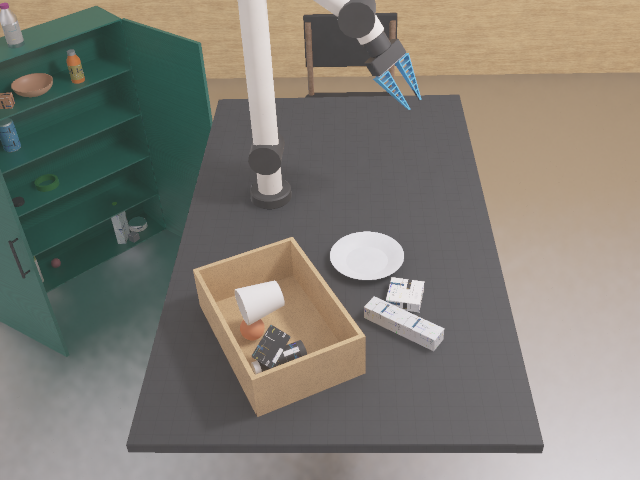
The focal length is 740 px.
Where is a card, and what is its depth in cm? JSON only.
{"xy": [271, 346], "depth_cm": 164.9}
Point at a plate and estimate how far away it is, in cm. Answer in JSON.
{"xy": [367, 255], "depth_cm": 196.5}
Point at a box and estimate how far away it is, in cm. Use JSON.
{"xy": [405, 294], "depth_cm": 181.2}
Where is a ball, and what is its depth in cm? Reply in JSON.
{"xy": [252, 330], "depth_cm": 171.1}
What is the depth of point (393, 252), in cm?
195.8
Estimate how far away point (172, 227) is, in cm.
349.7
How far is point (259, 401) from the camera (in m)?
1.55
